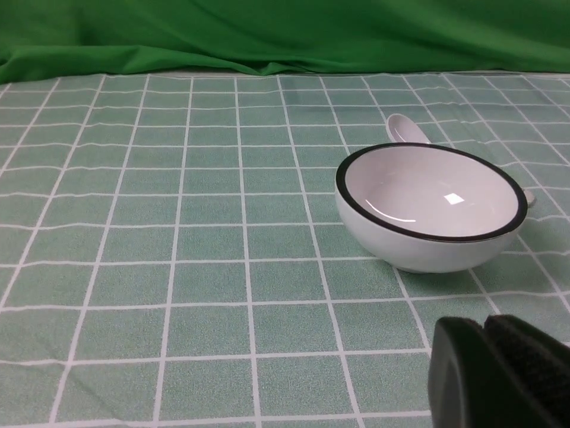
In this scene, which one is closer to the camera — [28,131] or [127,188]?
[127,188]

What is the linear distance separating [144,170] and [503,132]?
1.089 feet

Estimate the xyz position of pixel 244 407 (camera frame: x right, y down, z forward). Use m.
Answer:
(-0.020, 0.094, 0.258)

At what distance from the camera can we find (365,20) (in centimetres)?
60.3

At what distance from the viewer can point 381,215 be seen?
34.6cm

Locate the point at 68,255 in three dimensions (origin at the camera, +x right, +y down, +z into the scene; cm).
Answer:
(-13.9, 2.7, 34.1)

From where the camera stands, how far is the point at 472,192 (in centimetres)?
35.6

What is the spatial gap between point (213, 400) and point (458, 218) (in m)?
0.19

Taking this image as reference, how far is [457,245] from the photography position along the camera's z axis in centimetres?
28.8

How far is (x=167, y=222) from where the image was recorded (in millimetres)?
375

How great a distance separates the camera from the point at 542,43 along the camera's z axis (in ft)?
2.08

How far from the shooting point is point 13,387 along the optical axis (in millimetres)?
260

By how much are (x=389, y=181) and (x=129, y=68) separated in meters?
0.35

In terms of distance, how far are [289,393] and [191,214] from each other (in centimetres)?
16.4

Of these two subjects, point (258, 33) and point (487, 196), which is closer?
point (487, 196)

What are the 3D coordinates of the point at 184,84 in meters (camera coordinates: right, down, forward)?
(-0.108, -0.140, 0.579)

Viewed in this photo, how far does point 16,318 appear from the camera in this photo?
29.6 cm

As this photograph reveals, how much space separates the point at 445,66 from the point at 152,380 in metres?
0.51

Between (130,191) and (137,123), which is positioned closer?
(130,191)

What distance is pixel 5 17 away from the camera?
22.30 inches

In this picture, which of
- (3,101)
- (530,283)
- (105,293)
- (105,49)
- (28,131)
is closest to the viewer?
(105,293)

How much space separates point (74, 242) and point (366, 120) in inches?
11.78

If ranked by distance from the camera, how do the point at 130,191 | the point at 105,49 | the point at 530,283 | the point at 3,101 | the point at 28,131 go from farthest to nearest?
the point at 105,49 > the point at 3,101 > the point at 28,131 > the point at 130,191 > the point at 530,283
